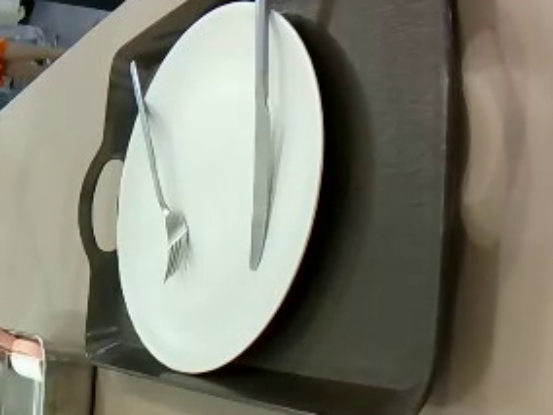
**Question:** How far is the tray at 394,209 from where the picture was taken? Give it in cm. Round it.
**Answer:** About 37 cm from the camera.

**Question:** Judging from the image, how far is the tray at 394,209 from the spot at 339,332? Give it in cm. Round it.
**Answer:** Estimated: 7 cm.

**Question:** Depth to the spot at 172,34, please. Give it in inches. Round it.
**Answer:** Approximately 22 in.

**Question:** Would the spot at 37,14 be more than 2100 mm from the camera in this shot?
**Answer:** Yes

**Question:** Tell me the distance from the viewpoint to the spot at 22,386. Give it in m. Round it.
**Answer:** Depth: 0.75 m.

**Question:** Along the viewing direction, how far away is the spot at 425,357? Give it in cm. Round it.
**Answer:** It's roughly 32 cm from the lens.

